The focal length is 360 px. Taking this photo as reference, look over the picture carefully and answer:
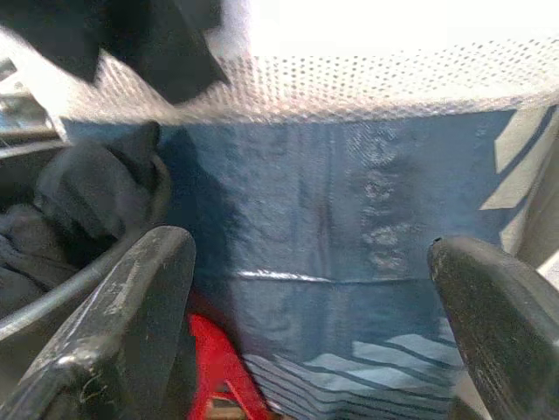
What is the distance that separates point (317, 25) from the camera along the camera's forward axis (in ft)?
0.871

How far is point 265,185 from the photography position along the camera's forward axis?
1.212ft

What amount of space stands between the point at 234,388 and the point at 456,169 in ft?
1.341

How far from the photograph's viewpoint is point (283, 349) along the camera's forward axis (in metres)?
0.495

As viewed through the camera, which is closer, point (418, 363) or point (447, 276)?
point (447, 276)

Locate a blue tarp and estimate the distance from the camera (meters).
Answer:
(350, 255), 0.412 meters

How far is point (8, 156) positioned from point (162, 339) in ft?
1.241

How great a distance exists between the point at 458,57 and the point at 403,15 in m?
0.064

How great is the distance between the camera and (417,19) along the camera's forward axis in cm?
26.7

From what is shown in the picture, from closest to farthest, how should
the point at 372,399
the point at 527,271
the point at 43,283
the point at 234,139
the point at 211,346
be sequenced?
the point at 527,271
the point at 43,283
the point at 234,139
the point at 211,346
the point at 372,399

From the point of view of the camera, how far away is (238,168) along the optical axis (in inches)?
14.24

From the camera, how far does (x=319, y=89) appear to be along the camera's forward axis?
11.91 inches

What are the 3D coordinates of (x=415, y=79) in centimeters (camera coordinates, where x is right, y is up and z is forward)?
(11.3, 11.0, 30.1)

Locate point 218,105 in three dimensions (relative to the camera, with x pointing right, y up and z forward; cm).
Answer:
(-5.7, 9.2, 31.5)

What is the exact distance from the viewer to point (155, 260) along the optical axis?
0.245 feet

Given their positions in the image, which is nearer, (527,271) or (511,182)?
(527,271)

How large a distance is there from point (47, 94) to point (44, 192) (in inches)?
5.19

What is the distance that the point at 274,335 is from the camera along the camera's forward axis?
1.581 feet
